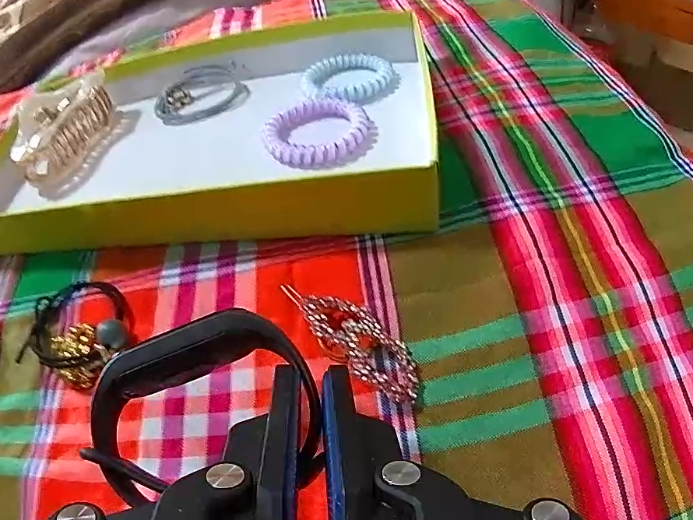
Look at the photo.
**If the left and right halves of the photo were swapped, would the part of the yellow-green box near (x=199, y=212) end up in the left half?**
no

**If an object sitting exactly at the photo's centre swapped places with the yellow-green box near (x=199, y=212), which way would that object move, left or right?**
left

